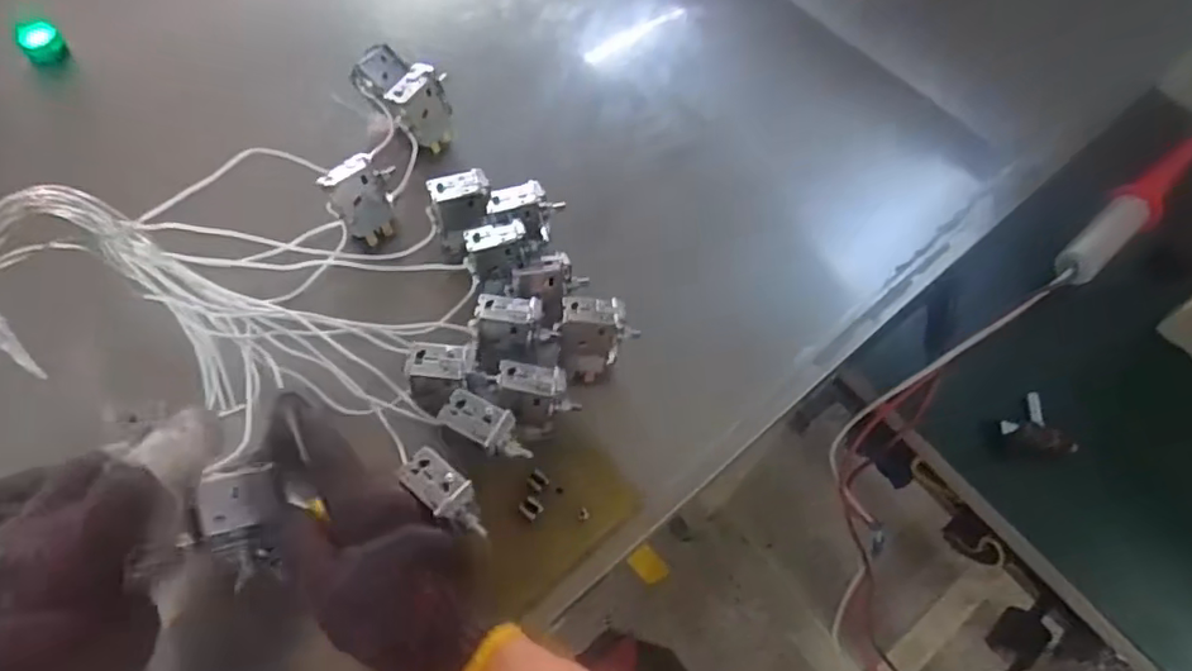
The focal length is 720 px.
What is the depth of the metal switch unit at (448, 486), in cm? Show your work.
Opposite edges: (411, 457), (488, 534)
Actual size ~ 5.6 cm
Apparent size = sqrt((488 - 411)**2 + (534 - 457)**2) = 109 px
Depth = focal length * actual size / apparent size = 720 * 5.6 / 109 = 37.0 cm
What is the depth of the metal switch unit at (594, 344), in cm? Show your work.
Opposite edges: (589, 296), (589, 384)
Actual size ~ 5.7 cm
Apparent size = 384 - 296 = 88 px
Depth = focal length * actual size / apparent size = 720 * 5.7 / 88 = 46.6 cm
